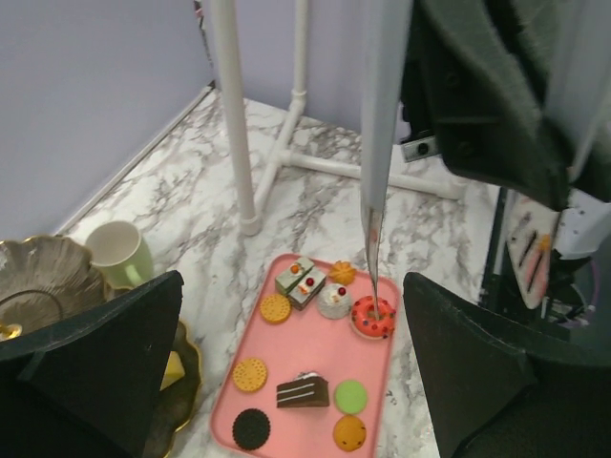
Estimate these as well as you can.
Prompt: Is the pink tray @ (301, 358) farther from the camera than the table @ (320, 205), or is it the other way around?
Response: The table is further.

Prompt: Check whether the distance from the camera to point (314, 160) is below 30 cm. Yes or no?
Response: no

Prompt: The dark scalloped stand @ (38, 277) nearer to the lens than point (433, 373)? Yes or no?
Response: no

